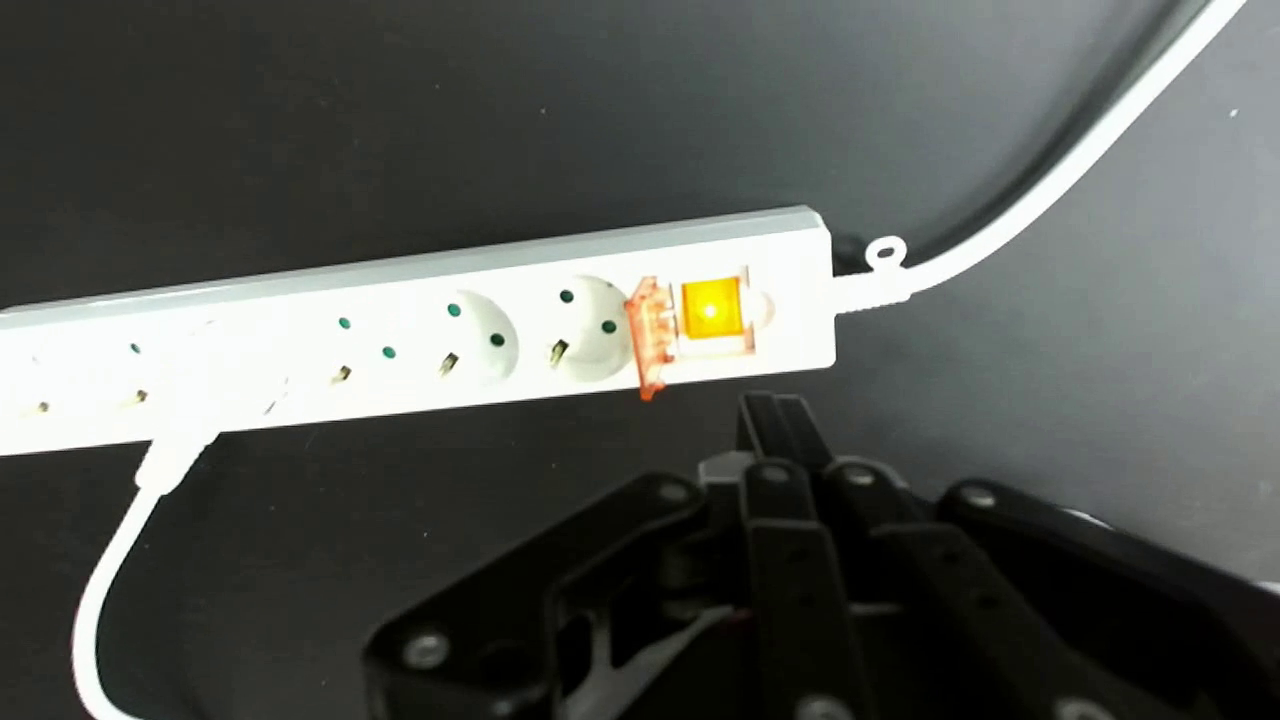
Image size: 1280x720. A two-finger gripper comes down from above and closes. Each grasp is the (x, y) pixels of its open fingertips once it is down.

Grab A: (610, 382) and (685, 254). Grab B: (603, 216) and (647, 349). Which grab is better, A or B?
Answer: A

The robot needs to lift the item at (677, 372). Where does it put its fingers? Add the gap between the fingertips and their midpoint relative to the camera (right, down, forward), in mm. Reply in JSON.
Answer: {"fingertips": [[646, 261], [681, 389]], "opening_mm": 46, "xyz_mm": [6, -12, 236]}

